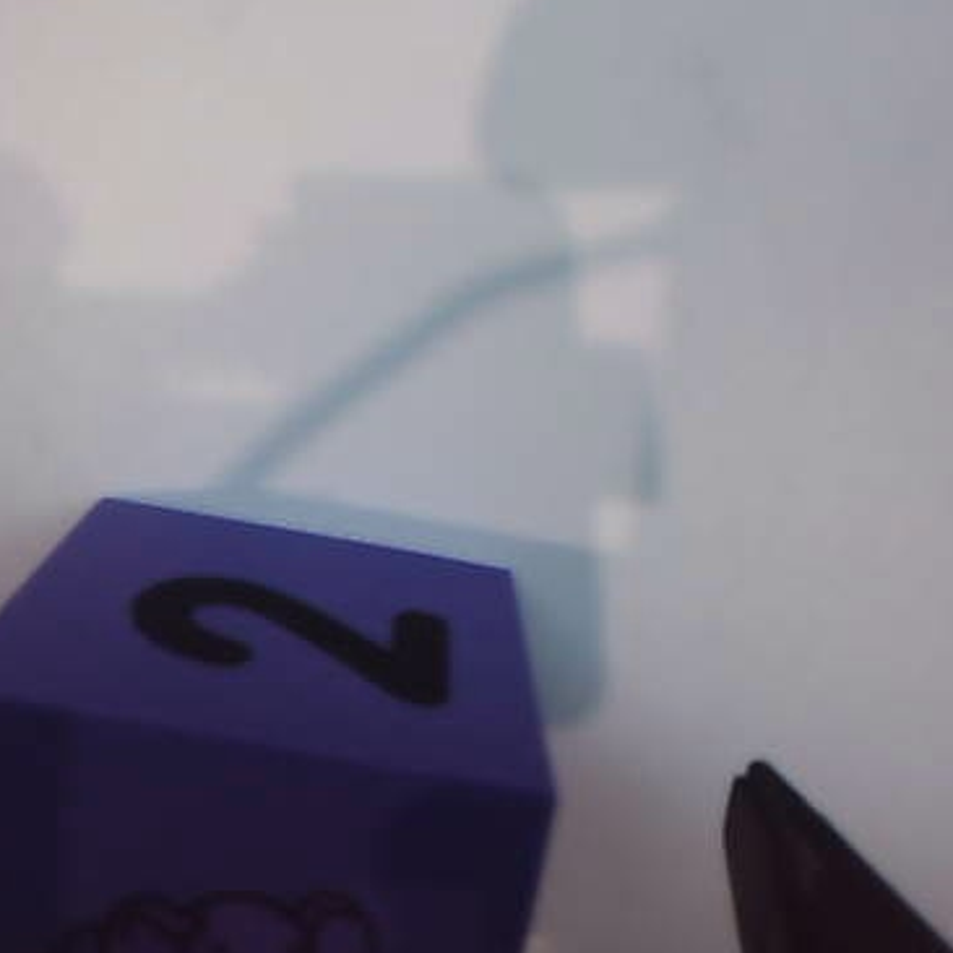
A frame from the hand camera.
> By how much, and which way, is the purple block at x=238, y=766 off to the side of the gripper?
Left: 0.4 centimeters.
> How much should the hand move up or down, in its own frame, to line up with the purple block at x=238, y=766?
Up: 0.3 centimeters.
